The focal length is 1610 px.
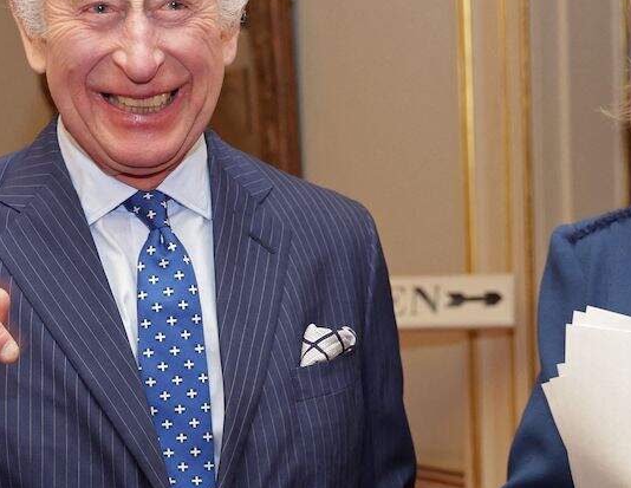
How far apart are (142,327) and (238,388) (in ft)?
0.43

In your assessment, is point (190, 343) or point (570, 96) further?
point (570, 96)

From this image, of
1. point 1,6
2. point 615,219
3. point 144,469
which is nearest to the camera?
point 144,469

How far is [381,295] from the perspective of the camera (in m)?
2.09

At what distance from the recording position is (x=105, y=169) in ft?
6.38

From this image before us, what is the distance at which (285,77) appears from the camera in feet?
13.9

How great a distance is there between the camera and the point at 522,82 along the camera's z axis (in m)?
3.60

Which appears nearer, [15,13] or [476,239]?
[15,13]

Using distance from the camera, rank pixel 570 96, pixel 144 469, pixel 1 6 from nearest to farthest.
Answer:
1. pixel 144 469
2. pixel 570 96
3. pixel 1 6

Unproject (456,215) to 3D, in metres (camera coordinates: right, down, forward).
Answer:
(0.33, -0.07, 3.76)

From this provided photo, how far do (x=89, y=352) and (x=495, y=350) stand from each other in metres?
1.98

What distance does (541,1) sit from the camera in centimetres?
362

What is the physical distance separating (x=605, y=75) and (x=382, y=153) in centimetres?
62

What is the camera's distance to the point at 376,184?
13.2 ft

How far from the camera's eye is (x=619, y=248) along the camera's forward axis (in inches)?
81.3

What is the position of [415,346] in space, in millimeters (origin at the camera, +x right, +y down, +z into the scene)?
(243, 250, 3915)

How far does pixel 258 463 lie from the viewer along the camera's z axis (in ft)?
6.06

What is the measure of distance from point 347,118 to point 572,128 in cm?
68

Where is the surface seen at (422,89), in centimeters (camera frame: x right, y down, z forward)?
(25, -37, 384)

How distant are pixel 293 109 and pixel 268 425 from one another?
2.46 meters

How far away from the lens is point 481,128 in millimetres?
3662

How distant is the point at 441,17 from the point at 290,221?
185 centimetres

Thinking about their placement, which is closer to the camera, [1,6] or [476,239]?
[476,239]
